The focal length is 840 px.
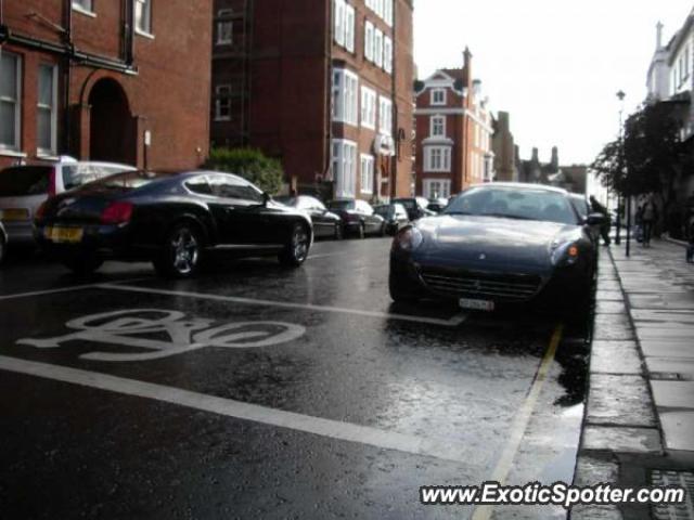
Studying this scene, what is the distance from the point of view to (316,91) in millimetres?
40719

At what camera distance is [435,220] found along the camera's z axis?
9.41 metres

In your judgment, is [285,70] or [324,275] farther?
[285,70]

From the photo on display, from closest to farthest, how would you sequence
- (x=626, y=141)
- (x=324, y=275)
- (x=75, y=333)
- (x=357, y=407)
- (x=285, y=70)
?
(x=357, y=407), (x=75, y=333), (x=324, y=275), (x=626, y=141), (x=285, y=70)

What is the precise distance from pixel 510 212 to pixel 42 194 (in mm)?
8022

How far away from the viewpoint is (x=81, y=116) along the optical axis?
21.6 m

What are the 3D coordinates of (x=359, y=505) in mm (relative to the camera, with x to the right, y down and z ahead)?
(51, 1004, 3426)

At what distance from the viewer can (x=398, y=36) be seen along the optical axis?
53875mm

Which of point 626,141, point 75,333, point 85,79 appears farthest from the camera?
point 626,141

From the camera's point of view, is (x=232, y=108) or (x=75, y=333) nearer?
(x=75, y=333)

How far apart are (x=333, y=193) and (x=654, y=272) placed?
25410 millimetres

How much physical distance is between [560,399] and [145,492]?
9.40 feet

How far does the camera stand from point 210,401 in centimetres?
500

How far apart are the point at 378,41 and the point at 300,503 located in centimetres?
4827

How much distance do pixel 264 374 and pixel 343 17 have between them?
39.6 m

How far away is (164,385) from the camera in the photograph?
5352 millimetres

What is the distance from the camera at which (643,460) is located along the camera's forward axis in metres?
3.93

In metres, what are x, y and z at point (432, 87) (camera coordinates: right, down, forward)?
(7.89, -16.03, 77.62)

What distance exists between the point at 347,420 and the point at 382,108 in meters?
46.1

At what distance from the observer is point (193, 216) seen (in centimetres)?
1169

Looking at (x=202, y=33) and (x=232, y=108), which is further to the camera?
(x=232, y=108)

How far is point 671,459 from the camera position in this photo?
3.92 m

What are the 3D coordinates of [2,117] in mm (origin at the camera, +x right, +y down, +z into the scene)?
(-7937, -3287, 19312)
